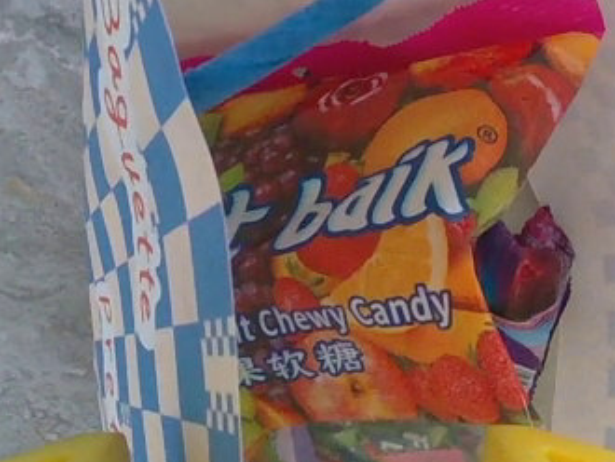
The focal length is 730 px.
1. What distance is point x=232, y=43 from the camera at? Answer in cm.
About 29.1 centimetres from the camera.
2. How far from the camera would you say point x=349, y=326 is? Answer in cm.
Approximately 21.3 centimetres.
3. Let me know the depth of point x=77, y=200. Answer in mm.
Approximately 337 millimetres.
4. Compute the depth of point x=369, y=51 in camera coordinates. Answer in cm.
Around 25.4 centimetres.
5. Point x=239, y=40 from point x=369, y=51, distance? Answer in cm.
About 6.1 centimetres, straight-line.
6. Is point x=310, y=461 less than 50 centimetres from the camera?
Yep.
